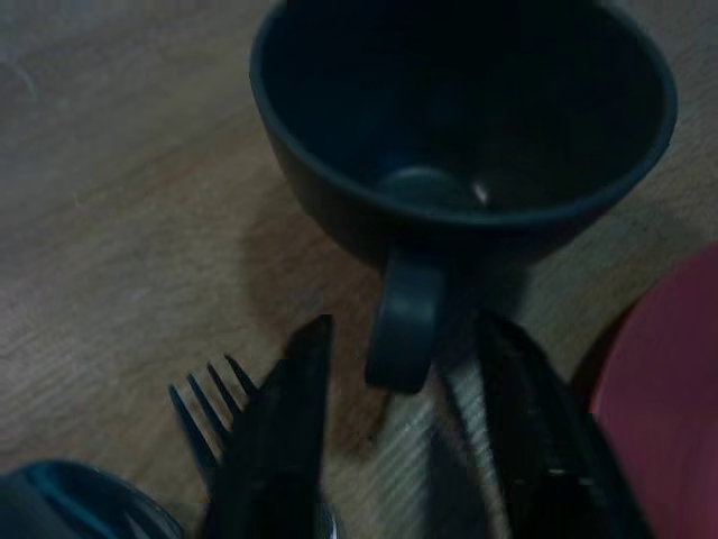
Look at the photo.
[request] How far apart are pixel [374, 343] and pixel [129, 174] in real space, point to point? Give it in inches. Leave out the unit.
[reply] 5.9
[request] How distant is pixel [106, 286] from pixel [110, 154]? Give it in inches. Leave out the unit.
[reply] 2.5
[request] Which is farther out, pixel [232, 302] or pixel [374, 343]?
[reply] pixel [232, 302]
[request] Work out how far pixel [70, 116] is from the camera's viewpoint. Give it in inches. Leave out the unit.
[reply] 8.1
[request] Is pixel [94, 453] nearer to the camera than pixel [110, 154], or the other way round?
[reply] pixel [94, 453]
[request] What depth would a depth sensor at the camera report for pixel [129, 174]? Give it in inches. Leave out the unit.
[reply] 7.6
